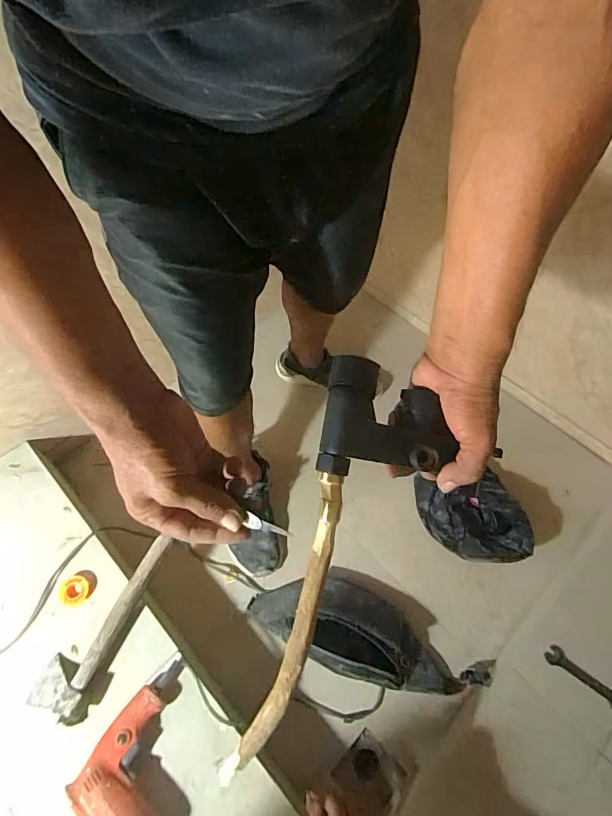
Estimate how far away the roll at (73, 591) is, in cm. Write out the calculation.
Edges: (77, 572), (77, 606)
Real size: about 6.3 cm
Apparent size = 606 - 572 = 34 px
Focal length: about 450 px
Depth = focal length * real size / apparent size = 450 * 6.3 / 34 = 83.4 cm
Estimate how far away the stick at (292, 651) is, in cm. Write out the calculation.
Edges: (334, 474), (226, 786)
Real size: about 28.6 cm
Apparent size = sqrt((334 - 226)^2 + (786 - 474)^2) = 330 px
Depth = focal length * real size / apparent size = 450 * 28.6 / 330 = 39.0 cm
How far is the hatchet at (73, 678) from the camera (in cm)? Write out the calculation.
Edges: (161, 535), (61, 723)
Real size: about 37.6 cm
Apparent size = sqrt((161 - 61)^2 + (723 - 535)^2) = 213 px
Depth = focal length * real size / apparent size = 450 * 37.6 / 213 = 79.4 cm
